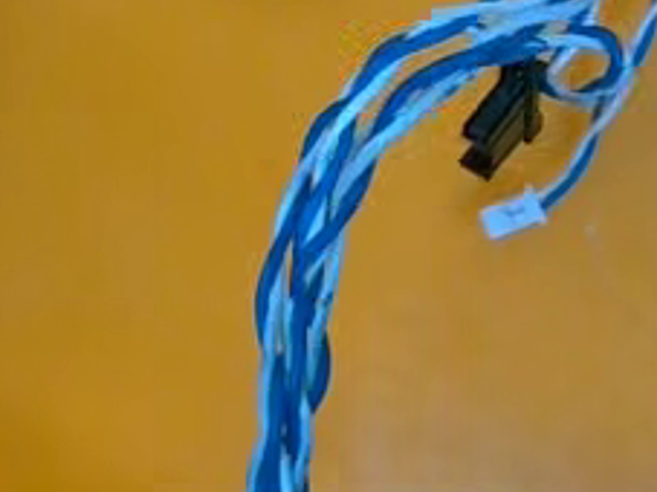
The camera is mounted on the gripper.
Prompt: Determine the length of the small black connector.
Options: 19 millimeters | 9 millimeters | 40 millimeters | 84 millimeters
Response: 19 millimeters

